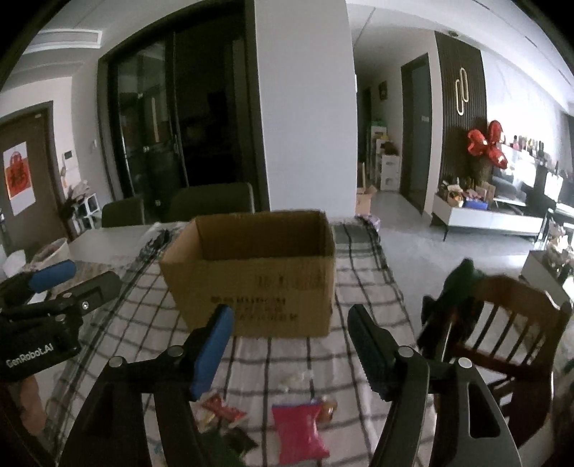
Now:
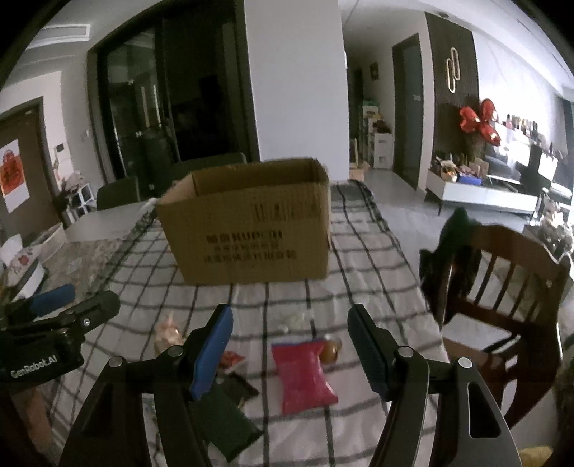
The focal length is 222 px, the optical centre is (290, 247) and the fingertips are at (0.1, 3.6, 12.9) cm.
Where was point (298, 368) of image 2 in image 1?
[295, 427]
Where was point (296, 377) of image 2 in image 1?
[293, 435]
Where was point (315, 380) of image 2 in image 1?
[310, 439]
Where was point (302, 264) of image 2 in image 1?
[304, 325]
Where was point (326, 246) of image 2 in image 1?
[329, 310]
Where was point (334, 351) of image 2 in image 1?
[329, 412]
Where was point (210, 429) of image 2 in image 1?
out of view
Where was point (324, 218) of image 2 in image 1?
[328, 287]
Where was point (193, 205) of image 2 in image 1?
[197, 269]
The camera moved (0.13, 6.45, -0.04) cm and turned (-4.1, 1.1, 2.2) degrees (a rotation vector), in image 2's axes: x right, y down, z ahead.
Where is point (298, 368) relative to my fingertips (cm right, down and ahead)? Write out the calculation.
Same point in image 1: (295, 427)
Lens distortion: too large to triangulate
Depth ≈ 19.6 cm
Right of the camera ≈ 0.8 cm
Down from the camera ≈ 11.9 cm
Offset = (right, down, depth) - fingertips = (0.8, 11.9, 19.6) - (0.1, 3.6, 12.9) = (0.7, 8.3, 6.7) cm
Between the fingers? no
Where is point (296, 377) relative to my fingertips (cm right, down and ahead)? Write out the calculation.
Same point in image 1: (293, 435)
Lens distortion: too large to triangulate
Depth ≈ 19.0 cm
Right of the camera ≈ 0.6 cm
Down from the camera ≈ 12.7 cm
Offset = (right, down, depth) - fingertips = (0.6, 12.7, 19.0) - (0.1, 3.6, 12.9) = (0.5, 9.1, 6.1) cm
Between the fingers? no
